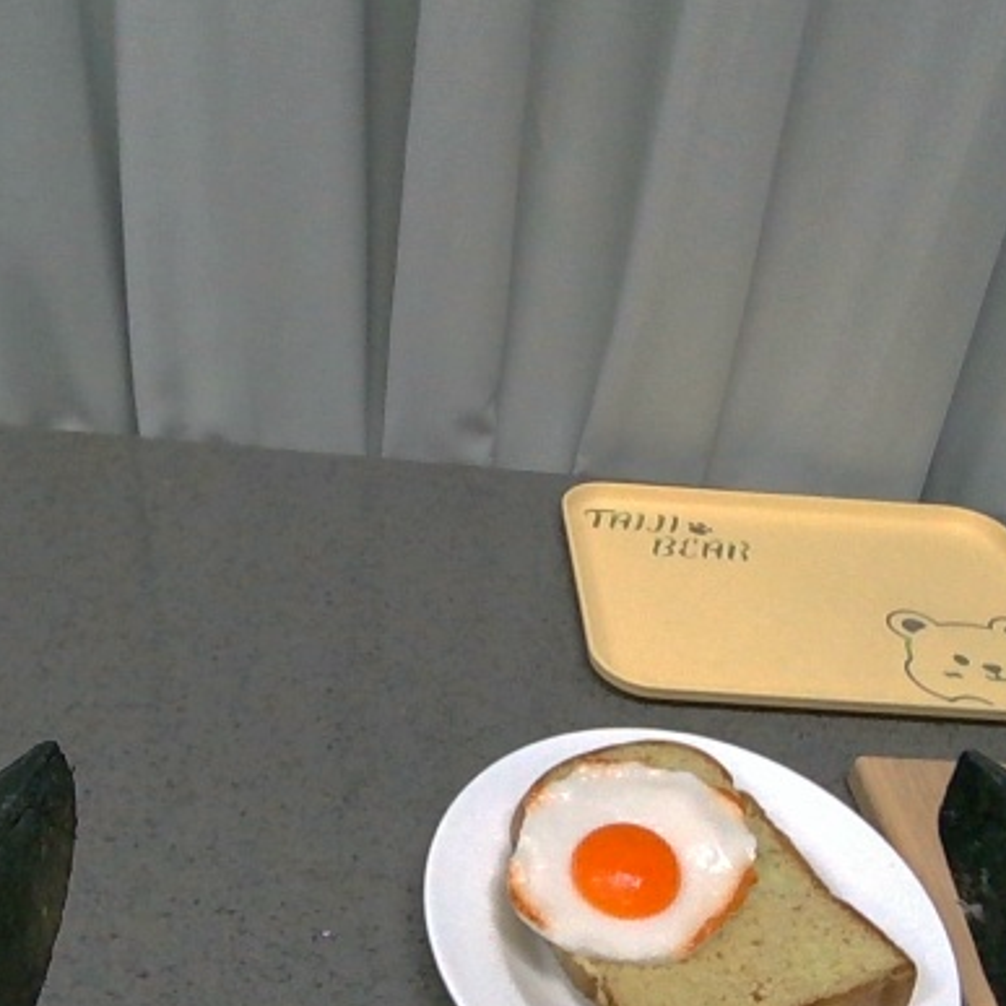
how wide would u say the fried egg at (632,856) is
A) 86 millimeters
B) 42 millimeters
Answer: A
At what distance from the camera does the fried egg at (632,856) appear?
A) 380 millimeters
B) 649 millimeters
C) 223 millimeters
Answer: A
